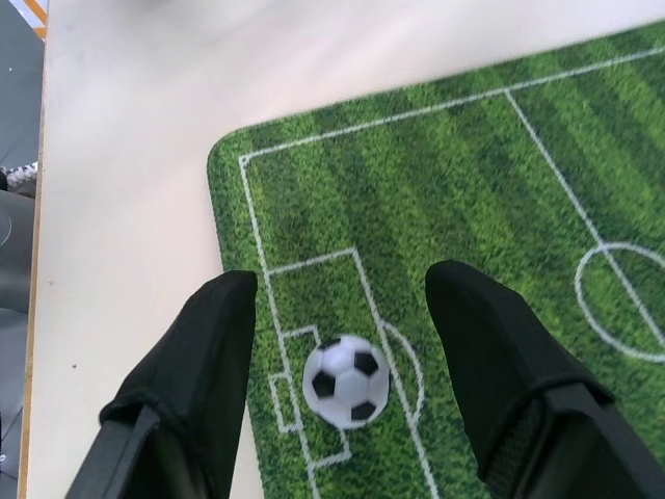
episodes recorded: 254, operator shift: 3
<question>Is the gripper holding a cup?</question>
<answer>No, it isn't.</answer>
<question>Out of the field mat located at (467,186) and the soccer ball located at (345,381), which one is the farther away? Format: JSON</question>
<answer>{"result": "field mat"}</answer>
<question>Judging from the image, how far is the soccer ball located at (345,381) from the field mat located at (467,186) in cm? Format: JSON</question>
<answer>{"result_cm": 8.6}</answer>
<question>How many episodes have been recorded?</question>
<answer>254 episodes</answer>
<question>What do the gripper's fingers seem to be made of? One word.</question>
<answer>Rubber</answer>
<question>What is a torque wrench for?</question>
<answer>It tightens a nut or bolt to a chosen amount of torque.</answer>
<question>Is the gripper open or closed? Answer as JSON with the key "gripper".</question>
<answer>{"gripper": "open"}</answer>
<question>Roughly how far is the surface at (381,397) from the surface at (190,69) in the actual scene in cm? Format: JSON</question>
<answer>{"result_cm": 17.6}</answer>
